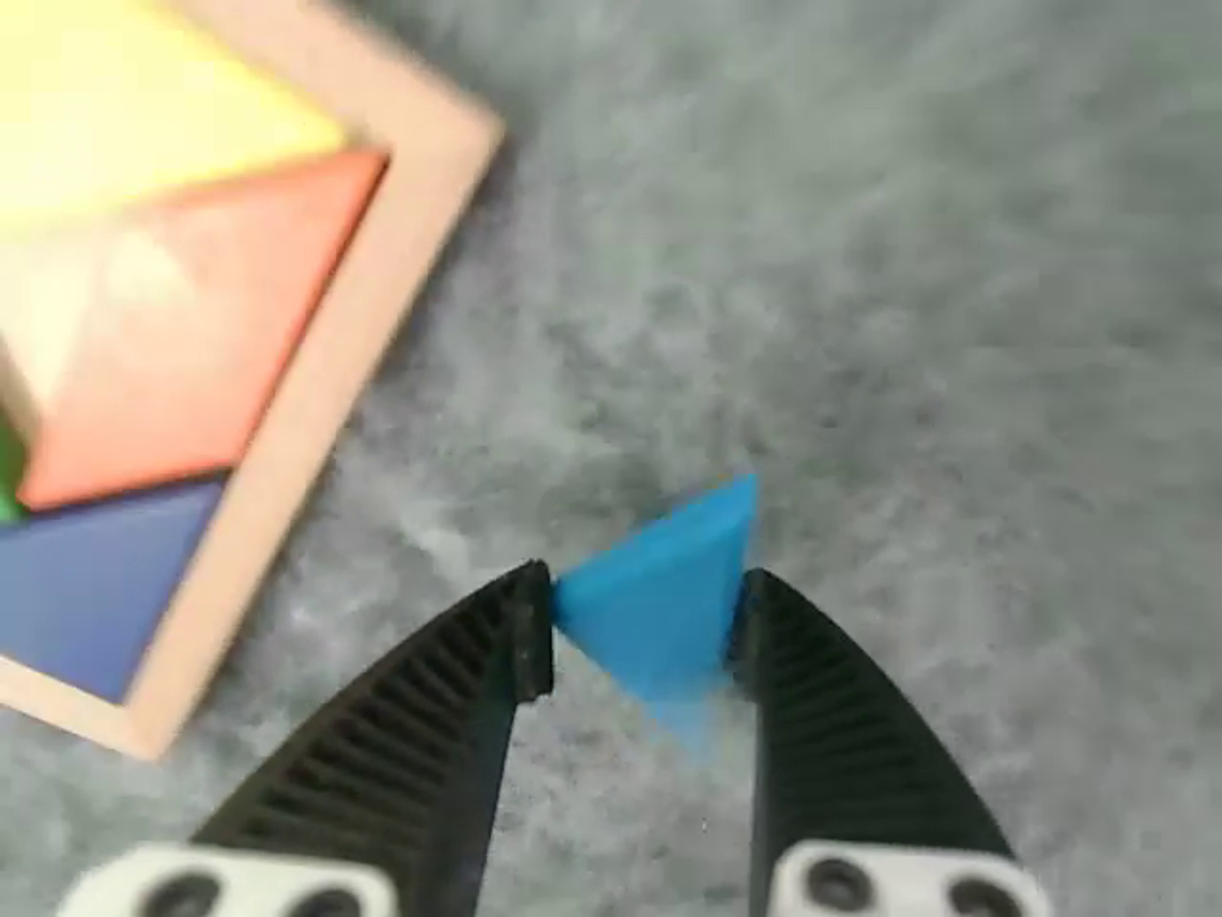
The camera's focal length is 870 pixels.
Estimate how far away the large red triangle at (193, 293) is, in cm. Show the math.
Actual span ≈ 3.8 cm
Opposite edges: (170, 198), (236, 463)
Span in the image = √((236 − 170)² + (463 − 198)²) = 273 px
Distance = focal length × actual span / span in the image = 870 × 3.8 / 273 = 12.1 cm
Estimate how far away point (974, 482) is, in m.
0.138
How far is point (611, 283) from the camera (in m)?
0.124
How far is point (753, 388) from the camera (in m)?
0.131
